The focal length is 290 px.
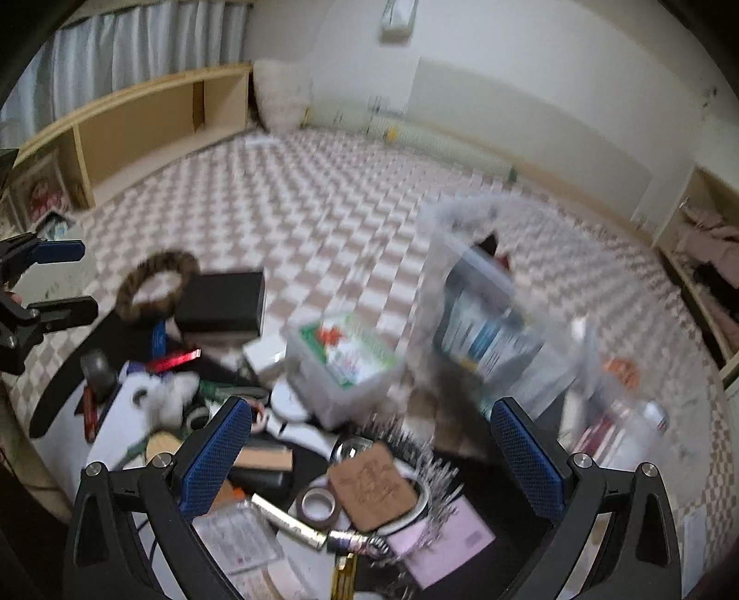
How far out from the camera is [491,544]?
8.26 inches

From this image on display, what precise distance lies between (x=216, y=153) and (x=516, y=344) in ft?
3.191

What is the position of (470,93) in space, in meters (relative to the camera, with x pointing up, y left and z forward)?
(0.898, -0.396, 0.826)

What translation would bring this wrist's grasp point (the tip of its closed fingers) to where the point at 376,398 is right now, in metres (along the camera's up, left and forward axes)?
(-0.048, -0.004, 0.161)

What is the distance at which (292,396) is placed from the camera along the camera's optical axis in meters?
0.291

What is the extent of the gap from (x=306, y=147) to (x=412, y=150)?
400 millimetres

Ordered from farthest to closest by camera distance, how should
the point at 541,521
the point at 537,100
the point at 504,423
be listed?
the point at 537,100 > the point at 541,521 > the point at 504,423

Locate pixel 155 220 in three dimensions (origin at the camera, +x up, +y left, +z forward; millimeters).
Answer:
(214, 480, 471)

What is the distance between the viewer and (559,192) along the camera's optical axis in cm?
98.2

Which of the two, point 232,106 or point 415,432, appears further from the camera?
point 232,106

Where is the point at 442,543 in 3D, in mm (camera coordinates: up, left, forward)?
(-214, -67, 202)

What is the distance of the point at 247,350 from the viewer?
0.312m

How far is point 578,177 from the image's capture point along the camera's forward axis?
895 mm

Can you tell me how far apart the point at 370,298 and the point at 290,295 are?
12.0cm

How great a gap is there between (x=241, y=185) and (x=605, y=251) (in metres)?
0.763

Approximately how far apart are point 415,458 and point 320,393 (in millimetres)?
126

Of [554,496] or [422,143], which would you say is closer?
[554,496]

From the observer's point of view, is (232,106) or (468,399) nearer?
(468,399)

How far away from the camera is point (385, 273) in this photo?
18.63 inches

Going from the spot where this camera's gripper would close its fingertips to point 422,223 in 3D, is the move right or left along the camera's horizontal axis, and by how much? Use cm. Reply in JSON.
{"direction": "right", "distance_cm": 4.0}

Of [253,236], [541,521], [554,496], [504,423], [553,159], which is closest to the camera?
[554,496]

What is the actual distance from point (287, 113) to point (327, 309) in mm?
952

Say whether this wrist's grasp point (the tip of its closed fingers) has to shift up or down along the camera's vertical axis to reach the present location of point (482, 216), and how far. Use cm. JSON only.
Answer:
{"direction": "up", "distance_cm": 15.8}

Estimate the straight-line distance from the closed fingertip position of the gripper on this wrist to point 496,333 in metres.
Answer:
0.161

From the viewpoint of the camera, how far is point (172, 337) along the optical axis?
323 mm

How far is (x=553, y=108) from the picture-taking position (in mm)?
735

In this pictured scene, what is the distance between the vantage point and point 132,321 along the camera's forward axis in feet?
0.973
